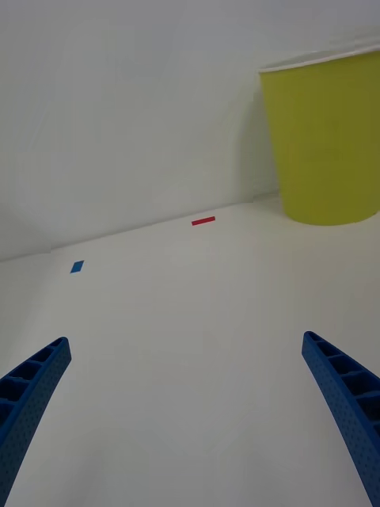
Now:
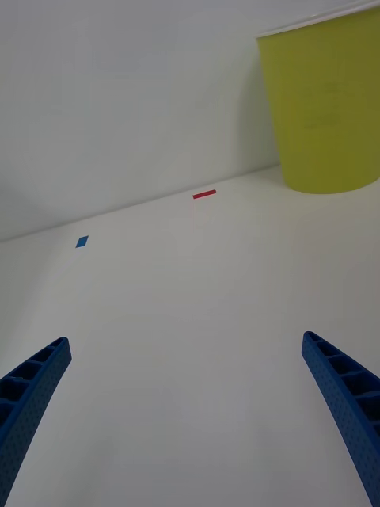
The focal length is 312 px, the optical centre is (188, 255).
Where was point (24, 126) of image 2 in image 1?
[25, 148]
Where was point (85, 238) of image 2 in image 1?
[81, 262]
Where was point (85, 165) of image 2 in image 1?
[84, 189]
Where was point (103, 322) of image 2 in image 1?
[97, 354]
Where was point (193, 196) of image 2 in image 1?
[192, 223]
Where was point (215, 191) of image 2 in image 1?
[214, 218]
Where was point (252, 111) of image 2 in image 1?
[252, 141]
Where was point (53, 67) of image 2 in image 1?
[57, 93]
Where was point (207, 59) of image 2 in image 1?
[209, 90]
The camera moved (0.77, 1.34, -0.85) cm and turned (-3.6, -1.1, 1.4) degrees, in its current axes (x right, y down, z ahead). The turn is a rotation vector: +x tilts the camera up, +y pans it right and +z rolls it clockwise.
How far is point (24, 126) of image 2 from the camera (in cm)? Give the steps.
Match in image 1: (25, 148)
Lens distortion: small
With the camera's turn undone = (25, 148) rotated by (3.6, 1.1, -1.4) degrees = (26, 131)
Shift in y = 131 − 126 = 5 px, too small to triangulate
Depth by eye ≈ 54.8 cm
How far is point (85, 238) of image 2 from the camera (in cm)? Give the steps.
Match in image 1: (81, 262)
Lens distortion: small
With the camera's turn undone = (81, 262) rotated by (3.6, 1.1, -1.4) degrees = (88, 245)
Shift in y = 245 − 238 = 7 px, too small to triangulate
Depth by eye ≈ 58.9 cm
